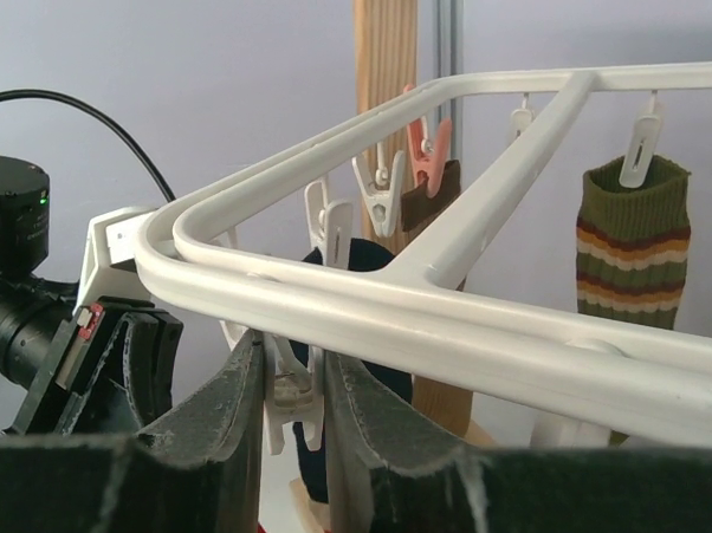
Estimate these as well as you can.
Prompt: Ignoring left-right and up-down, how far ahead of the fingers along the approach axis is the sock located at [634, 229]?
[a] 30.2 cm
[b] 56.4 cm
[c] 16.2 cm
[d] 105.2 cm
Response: c

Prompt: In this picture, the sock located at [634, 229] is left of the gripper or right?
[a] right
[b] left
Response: a

